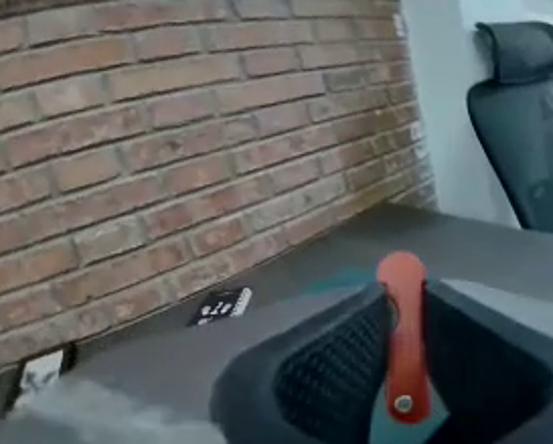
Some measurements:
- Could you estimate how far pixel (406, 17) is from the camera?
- About 24.8 inches.
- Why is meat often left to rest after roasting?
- Resting lets the juices settle back through the meat, so less is lost when it is carved.
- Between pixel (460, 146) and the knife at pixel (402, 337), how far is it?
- Close to 28.9 inches.
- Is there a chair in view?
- Yes, at the upper right
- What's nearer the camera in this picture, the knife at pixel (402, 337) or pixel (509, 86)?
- I'd say the knife at pixel (402, 337).
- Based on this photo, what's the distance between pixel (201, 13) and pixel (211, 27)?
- Close to 1.3 inches.
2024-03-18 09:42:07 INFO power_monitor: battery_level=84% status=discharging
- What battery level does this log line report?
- The log line reports a battery level of 84%.
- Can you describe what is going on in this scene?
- A gripper with dark, textured fingers is holding a small tool with a red-orange handle above a dark grey surface. A brick wall runs along the left, with a couple of small black-and-white items lying near its base. Part of a dark office-style chair is visible at the upper right.
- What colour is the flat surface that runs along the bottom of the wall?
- Dark grey
